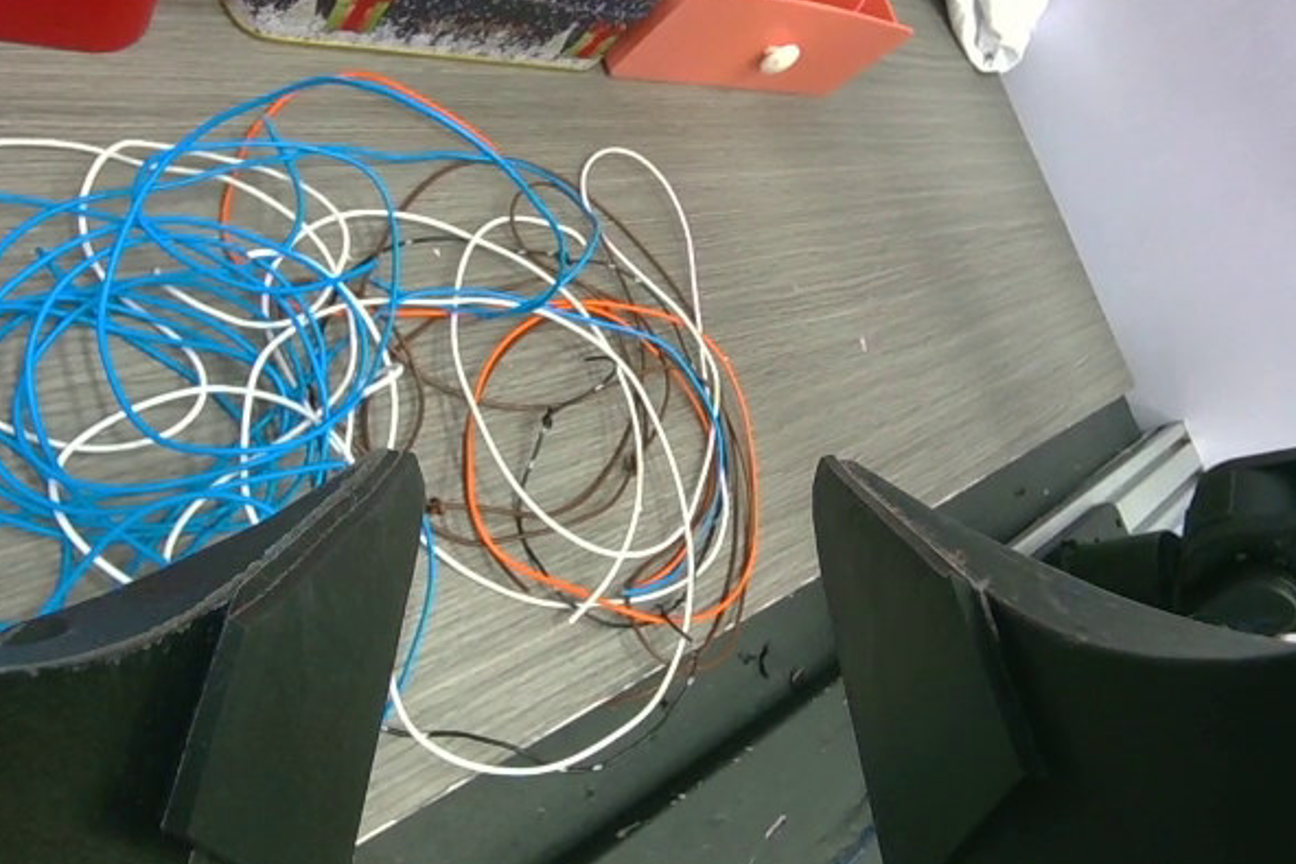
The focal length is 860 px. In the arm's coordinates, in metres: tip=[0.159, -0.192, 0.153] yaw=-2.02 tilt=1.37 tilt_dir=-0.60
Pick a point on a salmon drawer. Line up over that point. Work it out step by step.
Salmon drawer: pixel (776, 7)
Where the gripper would land: (325, 605)
Offset right in the image ≈ 0.143 m
Offset up in the image ≈ 0.277 m
Image right, in the arm's axes = (cos(yaw), sin(yaw)) = (cos(-2.02), sin(-2.02)) = (-0.434, -0.901)
Image up, in the arm's axes = (-sin(yaw), cos(yaw)) = (0.901, -0.434)
Move = offset right × image right + offset up × image up = 0.143 × (-0.434, -0.901) + 0.277 × (0.901, -0.434) = (0.188, -0.249) m
New position = tip + move = (0.159, -0.192) + (0.188, -0.249) = (0.347, -0.441) m
Distance to move = √(0.188² + (-0.249)²) = 0.312 m
Lined up to begin with (within 0.02 m)? 0.312 ≥ 0.02, so no
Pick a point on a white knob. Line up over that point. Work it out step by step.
White knob: pixel (780, 57)
Where the gripper would land: (325, 605)
Offset right in the image ≈ 0.175 m
Offset up in the image ≈ 0.287 m
Image right, in the arm's axes = (cos(yaw), sin(yaw)) = (cos(-2.02), sin(-2.02)) = (-0.434, -0.901)
Image up, in the arm's axes = (-sin(yaw), cos(yaw)) = (0.901, -0.434)
Move = offset right × image right + offset up × image up = 0.175 × (-0.434, -0.901) + 0.287 × (0.901, -0.434) = (0.183, -0.282) m
New position = tip + move = (0.159, -0.192) + (0.183, -0.282) = (0.342, -0.474) m
Distance to move = √(0.183² + (-0.282)²) = 0.336 m
Lined up to begin with (within 0.02 m)? 0.336 ≥ 0.02, so no
